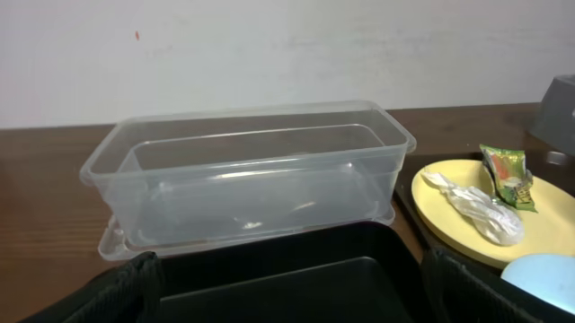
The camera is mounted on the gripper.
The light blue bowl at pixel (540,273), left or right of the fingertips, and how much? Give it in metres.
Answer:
right: 0.199
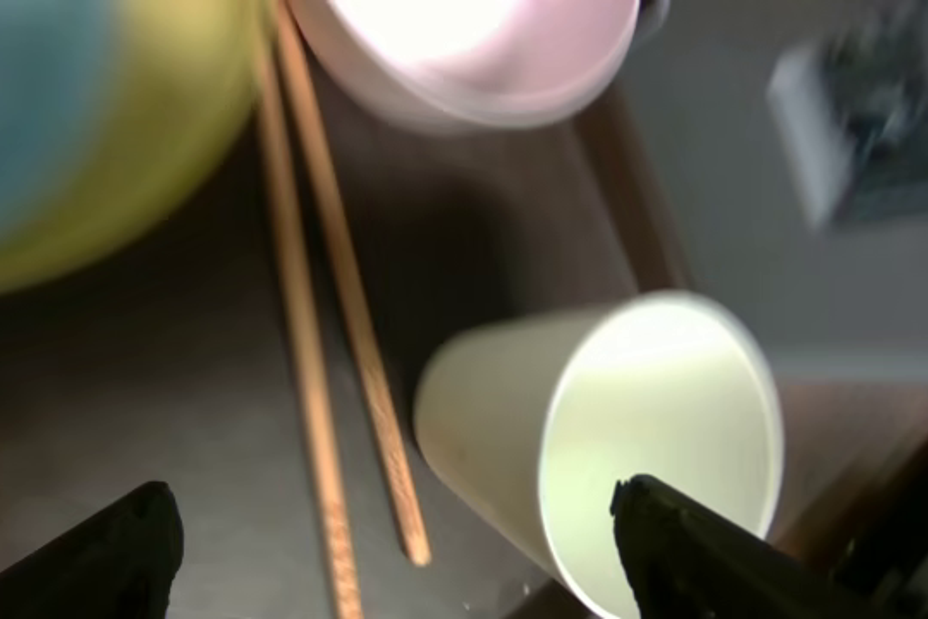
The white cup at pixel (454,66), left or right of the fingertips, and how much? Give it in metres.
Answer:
right: 0.022
